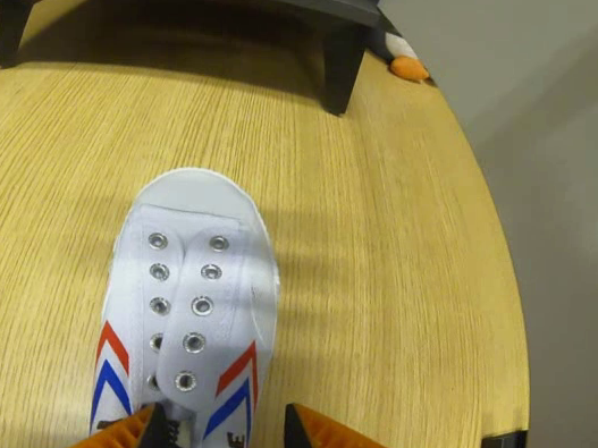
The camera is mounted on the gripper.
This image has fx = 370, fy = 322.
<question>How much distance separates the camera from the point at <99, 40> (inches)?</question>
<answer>around 11.0 inches</answer>
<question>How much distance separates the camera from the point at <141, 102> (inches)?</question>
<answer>around 9.8 inches</answer>
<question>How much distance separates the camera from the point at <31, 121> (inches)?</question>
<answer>around 8.3 inches</answer>
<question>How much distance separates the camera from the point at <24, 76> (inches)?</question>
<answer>around 9.1 inches</answer>
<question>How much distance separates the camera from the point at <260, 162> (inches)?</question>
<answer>around 9.9 inches</answer>
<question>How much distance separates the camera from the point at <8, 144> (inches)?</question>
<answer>around 7.8 inches</answer>
